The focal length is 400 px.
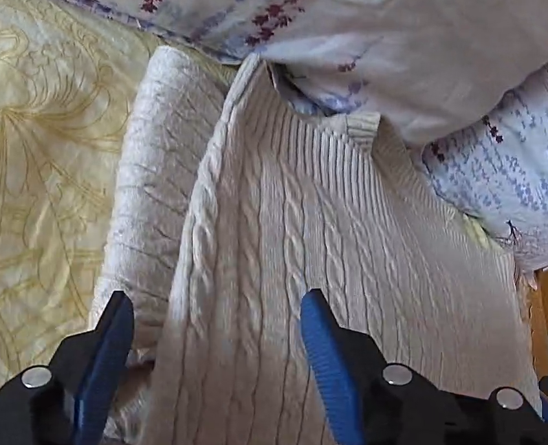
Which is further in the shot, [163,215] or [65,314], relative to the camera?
[163,215]

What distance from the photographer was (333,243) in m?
0.211

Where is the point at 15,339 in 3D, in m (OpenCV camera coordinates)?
(-0.085, 0.041, 0.109)

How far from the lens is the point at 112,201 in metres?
0.158

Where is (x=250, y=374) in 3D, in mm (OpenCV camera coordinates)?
(-8, 57, 143)

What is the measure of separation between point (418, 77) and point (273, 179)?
128 millimetres

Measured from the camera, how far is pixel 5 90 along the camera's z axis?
0.444 ft

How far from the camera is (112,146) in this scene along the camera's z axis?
0.552 ft

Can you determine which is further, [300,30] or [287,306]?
[300,30]

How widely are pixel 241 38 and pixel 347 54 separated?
6.3 cm

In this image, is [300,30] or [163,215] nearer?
[163,215]

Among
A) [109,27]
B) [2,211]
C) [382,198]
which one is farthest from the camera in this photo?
[382,198]

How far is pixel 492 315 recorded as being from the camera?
0.361 m

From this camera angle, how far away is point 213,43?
22.3 cm

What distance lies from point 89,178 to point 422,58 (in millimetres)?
206

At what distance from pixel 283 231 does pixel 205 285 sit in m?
0.057

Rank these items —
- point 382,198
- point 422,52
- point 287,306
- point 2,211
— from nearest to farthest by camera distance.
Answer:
point 2,211
point 287,306
point 422,52
point 382,198

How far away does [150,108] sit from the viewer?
0.548 ft

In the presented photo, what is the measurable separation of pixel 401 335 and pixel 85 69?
22.1 centimetres

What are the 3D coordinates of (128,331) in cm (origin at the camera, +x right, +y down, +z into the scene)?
(-3.9, 3.0, 10.0)

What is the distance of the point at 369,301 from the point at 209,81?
14.3 centimetres

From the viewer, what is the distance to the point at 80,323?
129 mm

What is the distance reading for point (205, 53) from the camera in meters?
0.233
